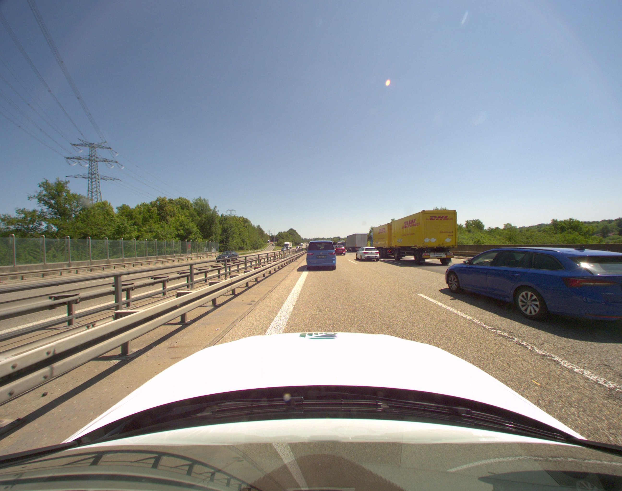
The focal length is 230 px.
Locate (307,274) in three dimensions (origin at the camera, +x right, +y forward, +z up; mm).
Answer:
(-445, 12542, -1634)

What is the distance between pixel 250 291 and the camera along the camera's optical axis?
763 centimetres

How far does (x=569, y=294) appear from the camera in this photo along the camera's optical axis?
13.2 feet

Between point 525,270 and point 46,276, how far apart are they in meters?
31.9

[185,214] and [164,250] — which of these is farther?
[185,214]

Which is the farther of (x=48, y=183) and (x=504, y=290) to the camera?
(x=48, y=183)

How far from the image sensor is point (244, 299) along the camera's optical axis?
6549 millimetres

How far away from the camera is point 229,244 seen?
69.1m

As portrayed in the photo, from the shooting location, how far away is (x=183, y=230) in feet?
161

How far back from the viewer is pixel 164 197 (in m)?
58.8

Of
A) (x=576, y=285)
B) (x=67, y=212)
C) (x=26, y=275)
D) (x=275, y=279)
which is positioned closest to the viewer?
(x=576, y=285)

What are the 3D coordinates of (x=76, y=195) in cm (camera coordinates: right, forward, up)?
(-4337, 4223, 861)

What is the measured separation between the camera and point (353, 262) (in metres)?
20.8

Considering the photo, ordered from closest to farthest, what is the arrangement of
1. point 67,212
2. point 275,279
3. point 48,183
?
point 275,279
point 48,183
point 67,212

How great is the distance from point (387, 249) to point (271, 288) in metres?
20.5

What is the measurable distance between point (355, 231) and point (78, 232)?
5186 cm

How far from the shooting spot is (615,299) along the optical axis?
3.61 meters

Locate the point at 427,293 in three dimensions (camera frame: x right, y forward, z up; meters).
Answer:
(3.55, 7.35, -1.53)

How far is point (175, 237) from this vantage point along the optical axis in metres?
48.0

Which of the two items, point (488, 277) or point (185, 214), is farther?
point (185, 214)

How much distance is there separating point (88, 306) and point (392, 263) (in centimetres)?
1837

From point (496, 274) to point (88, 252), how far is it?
33925 millimetres

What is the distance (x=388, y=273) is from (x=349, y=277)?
9.21 ft
